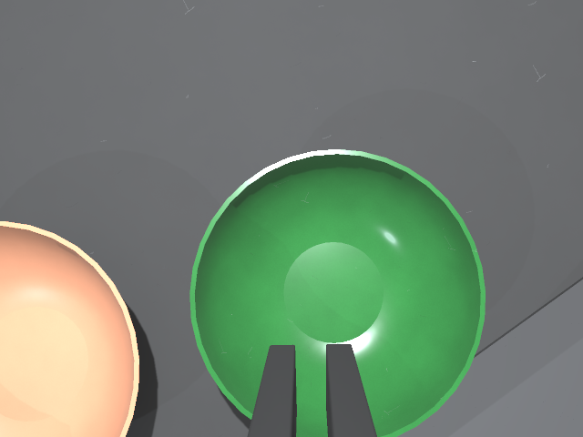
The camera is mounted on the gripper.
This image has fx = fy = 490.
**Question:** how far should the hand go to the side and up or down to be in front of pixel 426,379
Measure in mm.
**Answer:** Right 75 millimetres, down 124 millimetres

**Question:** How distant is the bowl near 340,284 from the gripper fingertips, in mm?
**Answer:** ~252 millimetres

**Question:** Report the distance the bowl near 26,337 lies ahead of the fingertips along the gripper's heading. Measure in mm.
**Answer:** ~223 millimetres

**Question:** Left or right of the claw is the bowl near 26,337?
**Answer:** Left

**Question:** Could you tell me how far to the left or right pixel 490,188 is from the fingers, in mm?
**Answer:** Right 138 millimetres

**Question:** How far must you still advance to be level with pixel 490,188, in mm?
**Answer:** ~269 millimetres

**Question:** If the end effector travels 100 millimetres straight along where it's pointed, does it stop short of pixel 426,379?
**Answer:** Yes

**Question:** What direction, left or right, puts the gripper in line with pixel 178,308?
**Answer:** Left

